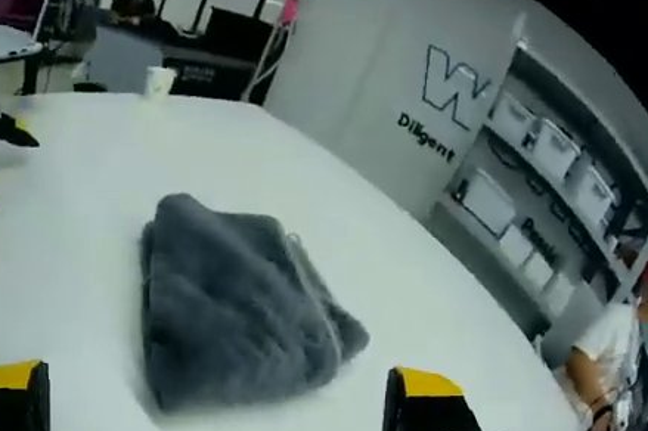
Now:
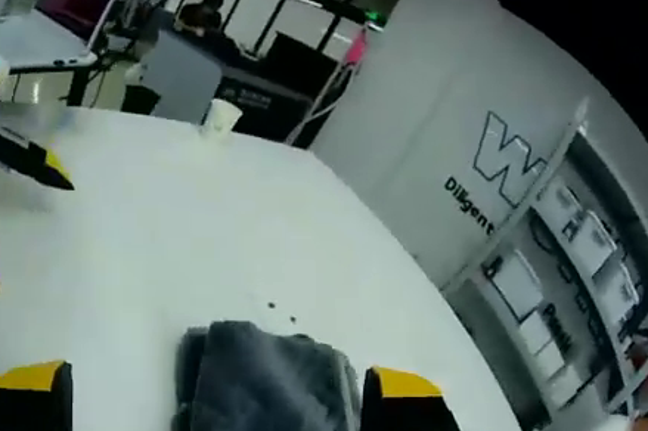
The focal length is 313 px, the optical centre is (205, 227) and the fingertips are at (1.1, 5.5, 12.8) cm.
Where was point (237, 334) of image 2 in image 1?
[180, 201]
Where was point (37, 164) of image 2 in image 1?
[9, 129]
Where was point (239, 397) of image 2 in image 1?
[186, 246]
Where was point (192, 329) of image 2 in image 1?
[149, 223]
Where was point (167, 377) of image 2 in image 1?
[132, 262]
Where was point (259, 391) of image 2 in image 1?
[202, 240]
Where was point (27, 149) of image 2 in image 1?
[0, 119]
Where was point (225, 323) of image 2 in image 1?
[169, 197]
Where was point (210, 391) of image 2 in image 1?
[162, 246]
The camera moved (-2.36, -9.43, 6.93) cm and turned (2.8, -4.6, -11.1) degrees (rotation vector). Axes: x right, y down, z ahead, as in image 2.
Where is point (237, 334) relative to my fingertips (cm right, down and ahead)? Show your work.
Same point in image 1: (180, 201)
Lens distortion: small
Without the rotation = (180, 201) rotated by (-2.8, 4.6, 11.1) degrees = (209, 214)
Disparity in y = 214 - 334 = -120 px
Pixels from centre = 214 - 227 = -13 px
Depth = (focal length * move down - pixels from centre * move ahead) / disparity = (313 * (-9.43) - (-13) * 6.93) / (-120) = (-2951.59 - (-90.09)) / (-120) = -2861.5 / (-120) = 23.8 cm
Right of the camera ~ 2.5 cm
Down from the camera ~ 8.5 cm
Offset = (right, down, depth) - fingertips = (2.5, 8.5, 23.8) - (1.1, 5.5, 12.8) = (1.4, 3.0, 11.0) cm
Between the fingers? no
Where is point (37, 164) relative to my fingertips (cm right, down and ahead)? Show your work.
Same point in image 1: (9, 129)
Lens distortion: too large to triangulate
Depth ~ 28.1 cm
Right of the camera ~ -17.1 cm
Down from the camera ~ -6.4 cm
Offset = (right, down, depth) - fingertips = (-17.1, -6.4, 28.1) - (1.1, 5.5, 12.8) = (-18.2, -11.9, 15.3) cm
Between the fingers? no
